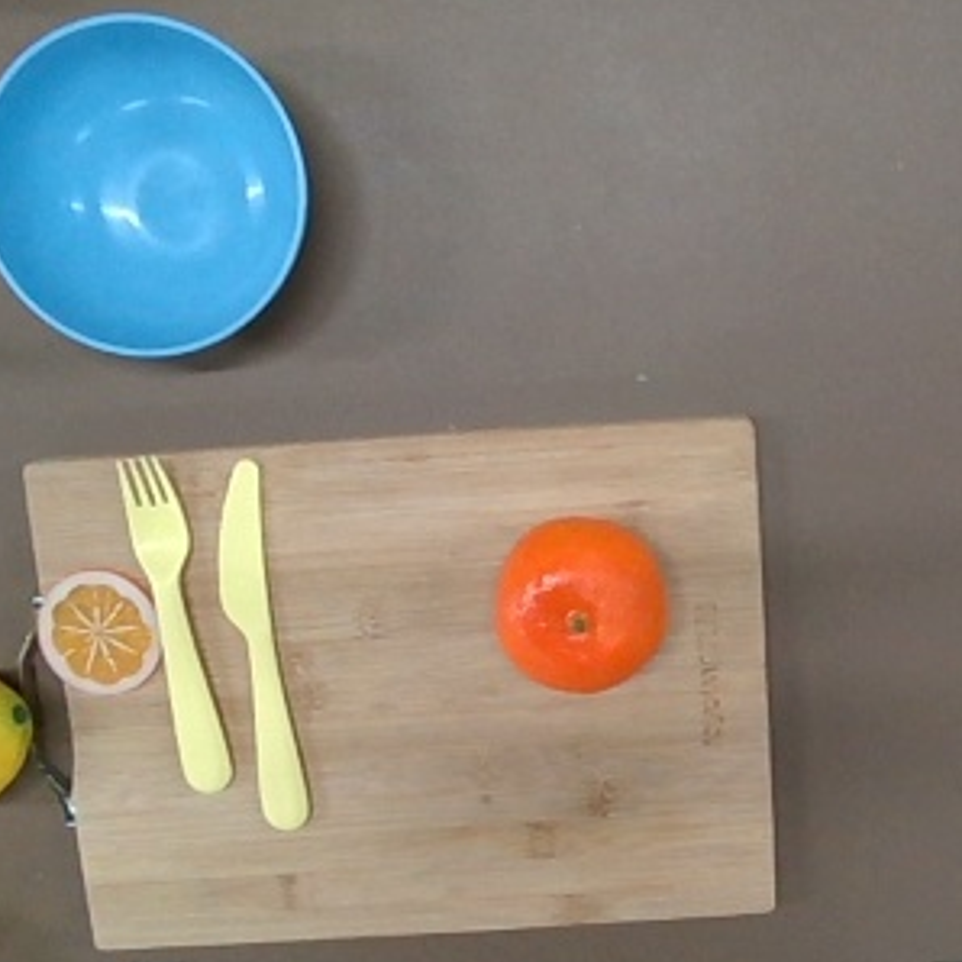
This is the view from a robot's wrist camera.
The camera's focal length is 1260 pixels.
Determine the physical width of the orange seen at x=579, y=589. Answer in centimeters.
about 7.0 cm
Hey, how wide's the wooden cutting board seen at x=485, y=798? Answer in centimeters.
about 32.3 cm
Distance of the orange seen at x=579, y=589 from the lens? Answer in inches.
about 20.2 in
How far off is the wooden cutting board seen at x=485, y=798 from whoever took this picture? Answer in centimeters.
about 58.9 cm
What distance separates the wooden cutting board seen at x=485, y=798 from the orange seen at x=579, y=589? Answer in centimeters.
about 13.6 cm
